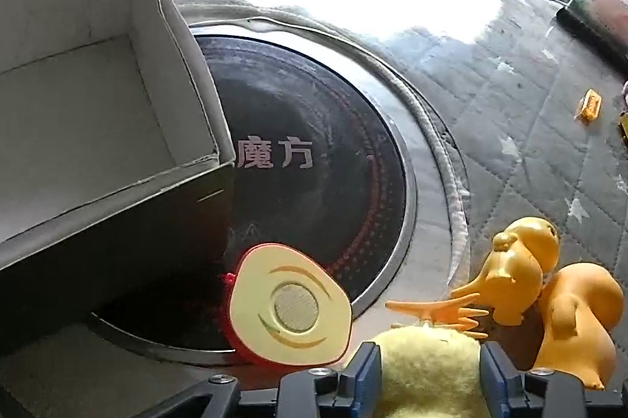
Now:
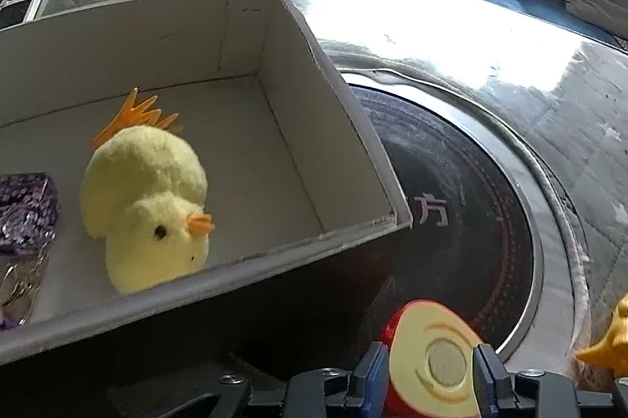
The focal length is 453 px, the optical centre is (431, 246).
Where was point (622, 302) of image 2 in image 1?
[499, 235]
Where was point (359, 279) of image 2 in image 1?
[196, 225]
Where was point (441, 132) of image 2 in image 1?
[313, 75]
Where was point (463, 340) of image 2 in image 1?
[316, 283]
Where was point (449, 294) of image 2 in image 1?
[311, 237]
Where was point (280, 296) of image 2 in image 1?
[114, 248]
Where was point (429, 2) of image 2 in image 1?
out of view
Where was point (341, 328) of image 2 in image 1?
[197, 279]
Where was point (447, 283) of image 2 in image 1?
[309, 225]
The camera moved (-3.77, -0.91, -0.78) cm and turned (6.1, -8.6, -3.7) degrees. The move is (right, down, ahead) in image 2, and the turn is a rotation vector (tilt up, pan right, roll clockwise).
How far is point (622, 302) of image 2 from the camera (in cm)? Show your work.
Same point in image 1: (499, 235)
Lens distortion: too large to triangulate
Depth ≈ 23.9 cm
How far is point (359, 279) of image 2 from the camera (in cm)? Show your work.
Same point in image 1: (196, 225)
Lens distortion: too large to triangulate
Depth ≈ 18.1 cm
